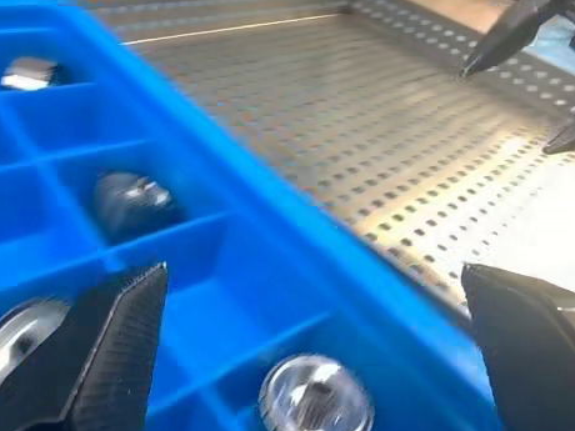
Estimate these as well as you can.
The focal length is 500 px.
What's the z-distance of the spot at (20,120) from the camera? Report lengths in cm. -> 21.8
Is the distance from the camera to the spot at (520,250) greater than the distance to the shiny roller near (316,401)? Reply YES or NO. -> YES
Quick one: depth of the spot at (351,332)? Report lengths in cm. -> 15.3
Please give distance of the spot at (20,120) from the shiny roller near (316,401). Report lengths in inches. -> 7.2
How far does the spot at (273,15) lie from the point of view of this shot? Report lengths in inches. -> 19.4
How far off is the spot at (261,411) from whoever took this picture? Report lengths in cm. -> 14.1
